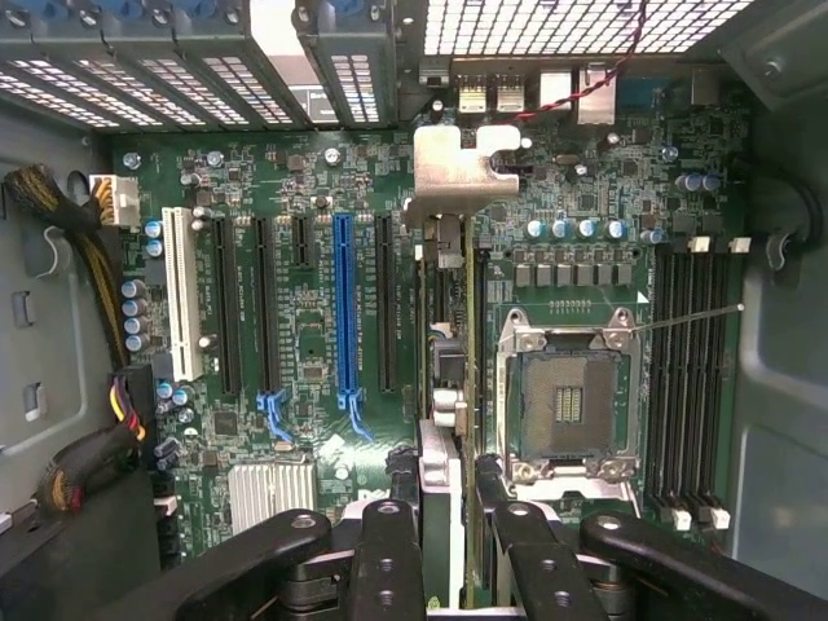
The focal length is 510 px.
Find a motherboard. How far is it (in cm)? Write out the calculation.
Location: (300, 324)
Edges: (129, 334), (726, 306)
Apparent size = √((726 − 129)² + (334 − 306)²) = 598 px
True size ≈ 30.9 cm
Distance = focal length × true size / apparent size = 510 × 30.9 / 598 = 26.4 cm
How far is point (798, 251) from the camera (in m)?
0.232
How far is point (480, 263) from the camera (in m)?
0.259
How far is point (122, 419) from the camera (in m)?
0.220
